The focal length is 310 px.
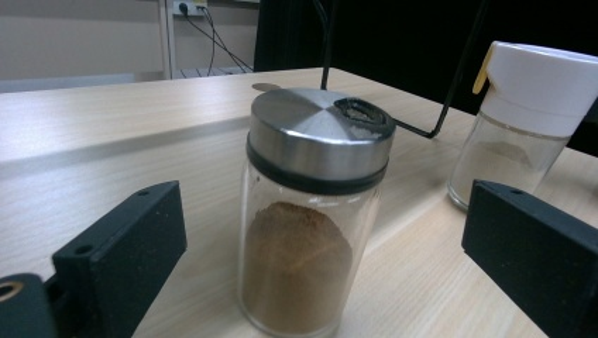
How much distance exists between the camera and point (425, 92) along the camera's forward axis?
3.667ft

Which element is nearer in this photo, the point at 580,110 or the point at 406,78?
the point at 580,110

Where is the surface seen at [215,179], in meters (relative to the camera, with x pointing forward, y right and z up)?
(0.297, -0.081, -0.010)

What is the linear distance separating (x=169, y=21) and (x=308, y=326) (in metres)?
1.638

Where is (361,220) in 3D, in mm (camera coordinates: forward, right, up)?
(133, 27, -22)

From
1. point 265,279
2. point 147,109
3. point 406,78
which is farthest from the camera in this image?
point 406,78

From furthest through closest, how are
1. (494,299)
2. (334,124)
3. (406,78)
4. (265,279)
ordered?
(406,78), (494,299), (265,279), (334,124)

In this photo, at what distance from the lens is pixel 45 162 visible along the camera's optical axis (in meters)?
0.285

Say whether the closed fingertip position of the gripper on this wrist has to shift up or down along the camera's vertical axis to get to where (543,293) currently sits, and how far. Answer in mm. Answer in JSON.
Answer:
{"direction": "down", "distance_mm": 22}

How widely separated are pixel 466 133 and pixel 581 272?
51.1 cm

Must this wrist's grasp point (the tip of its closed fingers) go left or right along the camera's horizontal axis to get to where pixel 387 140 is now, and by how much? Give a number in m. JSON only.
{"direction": "right", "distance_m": 0.024}

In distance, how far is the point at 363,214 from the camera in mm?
131

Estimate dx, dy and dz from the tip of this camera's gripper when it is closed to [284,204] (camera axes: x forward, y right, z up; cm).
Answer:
(0.7, -1.5, -0.7)

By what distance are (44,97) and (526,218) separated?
1.772ft

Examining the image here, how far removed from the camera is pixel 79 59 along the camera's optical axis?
130.5 cm

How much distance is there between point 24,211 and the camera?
0.744 ft

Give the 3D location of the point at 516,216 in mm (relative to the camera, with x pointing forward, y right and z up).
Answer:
(79, 56, -12)

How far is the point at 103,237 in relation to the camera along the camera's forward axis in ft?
0.207

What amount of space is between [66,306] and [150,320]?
0.435 feet

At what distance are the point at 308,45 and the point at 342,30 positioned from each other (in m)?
0.230

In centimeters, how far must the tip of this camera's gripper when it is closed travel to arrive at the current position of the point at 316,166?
0.9

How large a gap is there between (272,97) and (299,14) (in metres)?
1.448

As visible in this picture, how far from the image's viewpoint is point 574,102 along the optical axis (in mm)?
228

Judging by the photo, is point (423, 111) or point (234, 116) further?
point (423, 111)

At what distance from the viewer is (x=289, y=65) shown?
149.6 centimetres

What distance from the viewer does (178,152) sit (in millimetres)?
332

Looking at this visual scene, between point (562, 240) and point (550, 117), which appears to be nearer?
point (562, 240)
